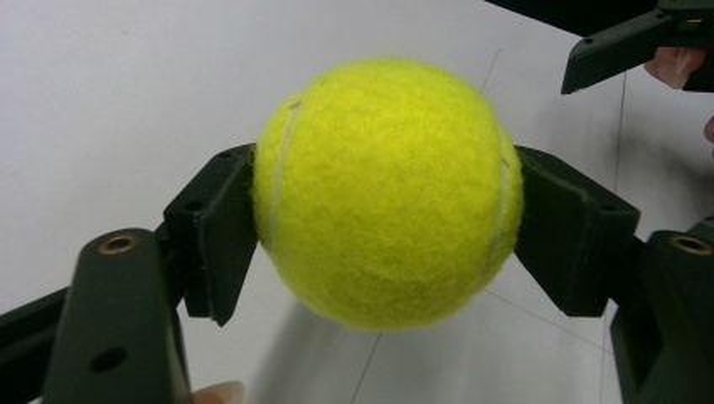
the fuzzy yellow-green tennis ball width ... 0.051m
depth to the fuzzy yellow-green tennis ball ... 0.058m
